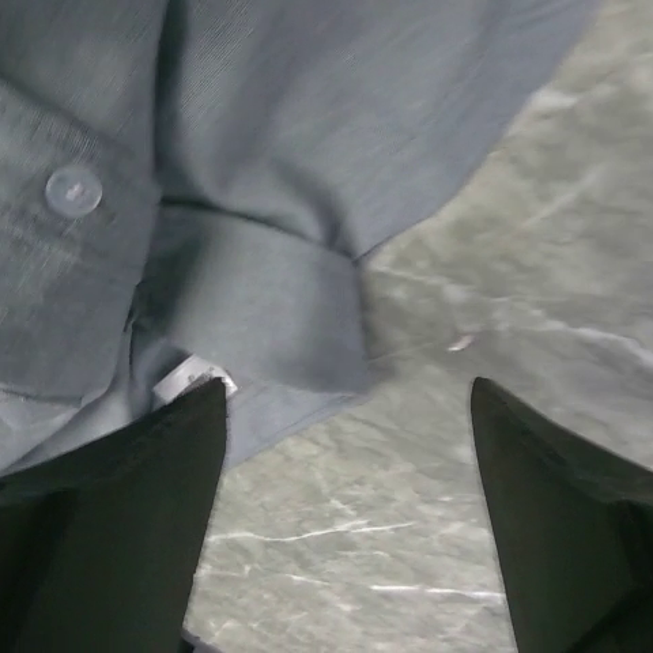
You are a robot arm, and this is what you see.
Question: Euclidean distance to the gripper's fingertips: which is larger, that of the white label at (195, 370) or that of the garment at (180, 170)? Name the object.
Answer: the white label

Question: In the camera image, which side of the hand is the small pale button at (64, 200) on: right or left?
Answer: left

Question: Suppose the small pale button at (64, 200) doesn't move. Would the white label at (195, 370) have to travel farther from the camera or closer to the camera to reach it?
Answer: closer

Question: The white label at (195, 370) stays where it is. Does the small pale button at (64, 200) need to move up or down in the image to get there?
Answer: down

